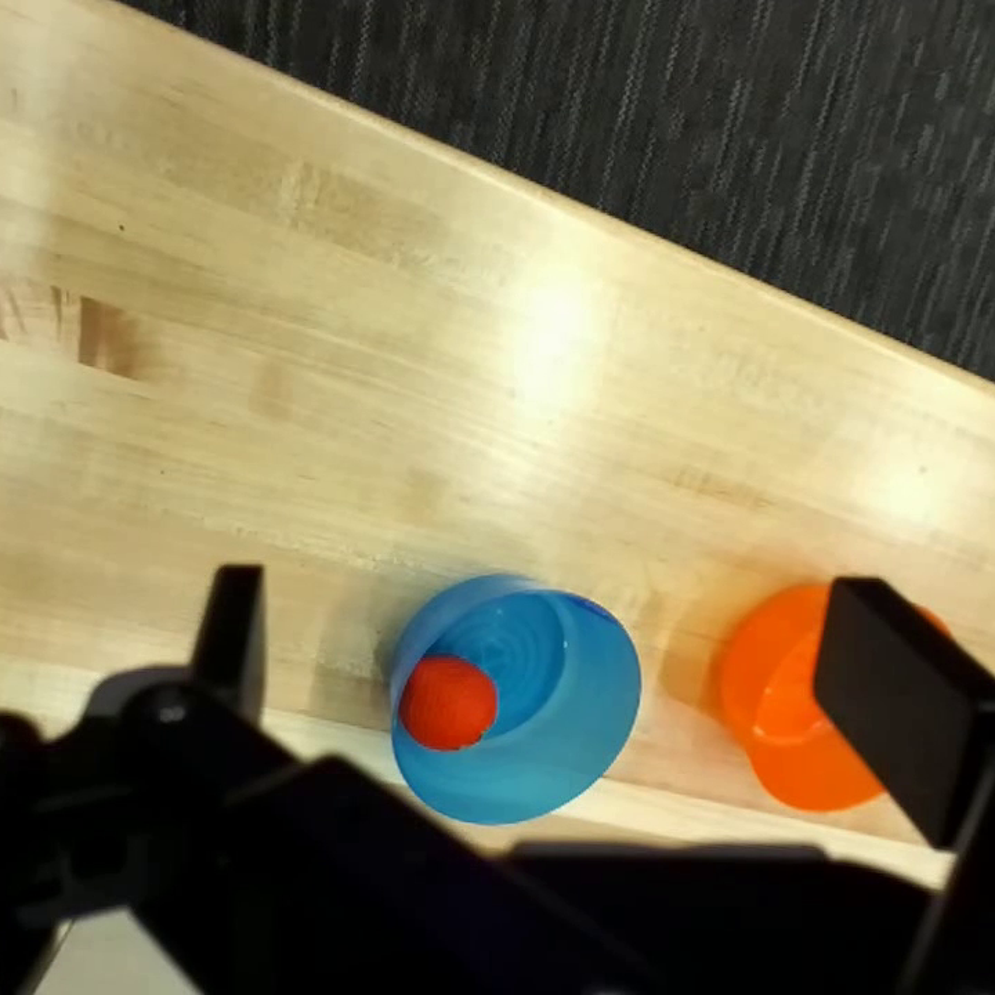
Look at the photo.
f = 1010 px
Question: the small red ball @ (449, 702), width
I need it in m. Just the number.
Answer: 0.041

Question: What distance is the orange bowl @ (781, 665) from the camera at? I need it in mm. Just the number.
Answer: 506

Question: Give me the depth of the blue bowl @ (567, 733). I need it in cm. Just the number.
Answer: 50.0

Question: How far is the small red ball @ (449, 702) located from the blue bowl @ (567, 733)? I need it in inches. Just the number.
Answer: 3.3

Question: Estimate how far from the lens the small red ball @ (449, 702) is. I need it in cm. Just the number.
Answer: 44.8

